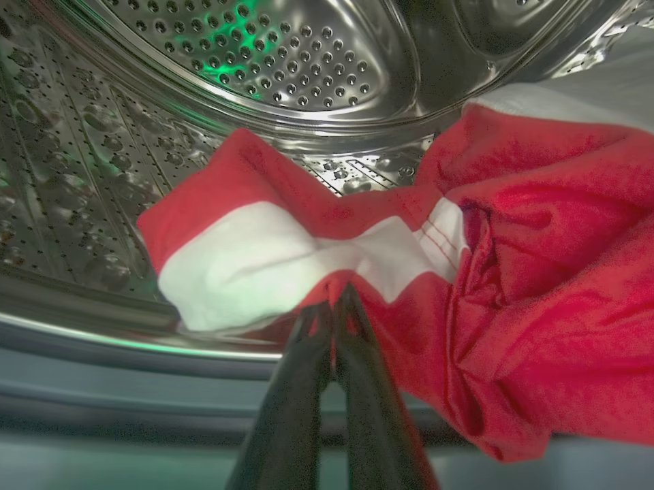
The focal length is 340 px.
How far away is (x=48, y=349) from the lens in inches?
4.97

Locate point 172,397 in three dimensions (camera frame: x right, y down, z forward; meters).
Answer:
(-0.064, 0.064, 0.139)

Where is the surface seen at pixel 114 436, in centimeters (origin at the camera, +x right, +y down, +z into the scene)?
(-8.3, 7.5, 12.9)

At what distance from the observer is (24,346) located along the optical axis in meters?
0.122

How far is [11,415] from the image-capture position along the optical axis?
4.42 inches

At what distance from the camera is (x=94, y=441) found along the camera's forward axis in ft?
0.409

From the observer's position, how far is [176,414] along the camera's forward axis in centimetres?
14.0

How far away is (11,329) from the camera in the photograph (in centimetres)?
12.0

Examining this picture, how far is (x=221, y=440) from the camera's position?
13.9cm

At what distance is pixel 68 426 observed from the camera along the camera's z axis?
0.401ft

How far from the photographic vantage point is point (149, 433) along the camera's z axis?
0.134 metres
